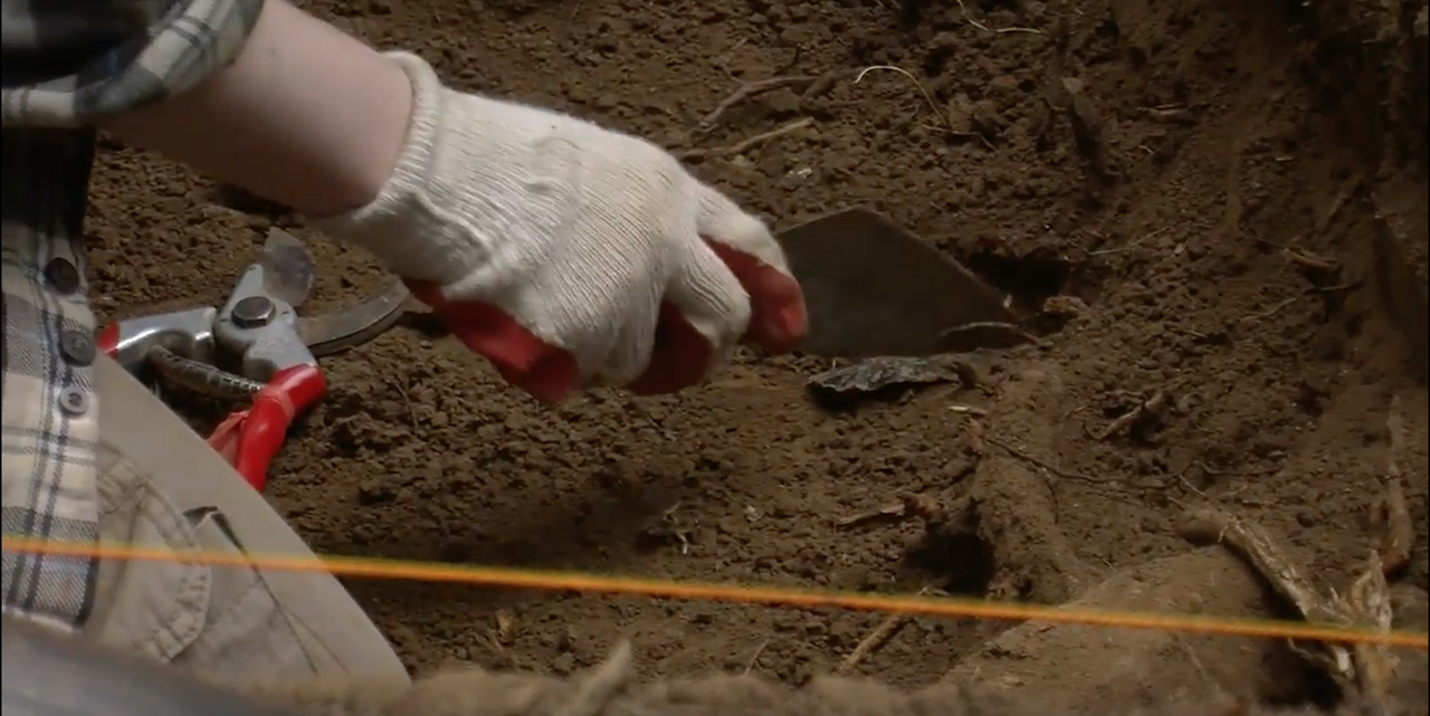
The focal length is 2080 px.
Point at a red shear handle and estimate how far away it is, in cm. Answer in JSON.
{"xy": [266, 422], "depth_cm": 90.6}
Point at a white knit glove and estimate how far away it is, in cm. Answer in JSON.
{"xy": [572, 246], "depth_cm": 76.1}
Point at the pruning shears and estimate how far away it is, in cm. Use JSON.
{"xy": [255, 349], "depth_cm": 93.4}
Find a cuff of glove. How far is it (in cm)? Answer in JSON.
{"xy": [403, 183], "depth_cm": 72.7}
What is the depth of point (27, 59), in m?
0.654
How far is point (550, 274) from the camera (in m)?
0.757
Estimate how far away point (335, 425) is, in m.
0.938
